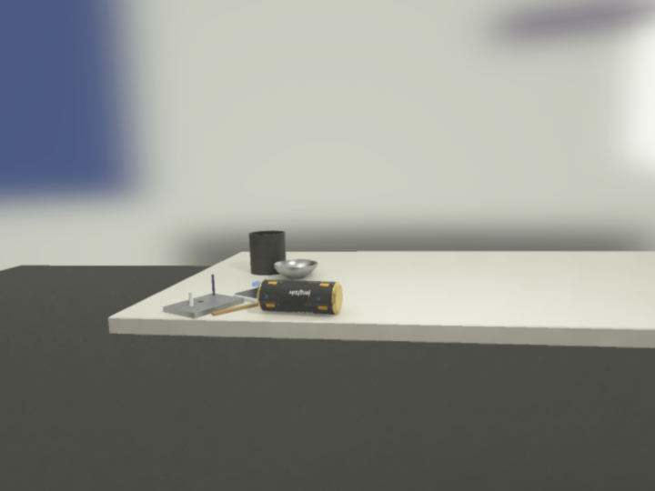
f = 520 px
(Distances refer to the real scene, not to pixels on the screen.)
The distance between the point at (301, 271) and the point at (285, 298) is 263 millimetres.
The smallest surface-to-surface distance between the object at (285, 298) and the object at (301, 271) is 194 millimetres.
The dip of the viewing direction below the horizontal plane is 8 deg.
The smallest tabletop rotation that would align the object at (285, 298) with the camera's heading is 74 deg.
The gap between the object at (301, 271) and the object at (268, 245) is 8 millimetres.
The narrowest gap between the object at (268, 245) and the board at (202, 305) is 210 millimetres.
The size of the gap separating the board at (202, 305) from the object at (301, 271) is 174 millimetres.
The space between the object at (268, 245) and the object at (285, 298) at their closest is 273 millimetres.
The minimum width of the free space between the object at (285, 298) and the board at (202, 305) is 57 millimetres.
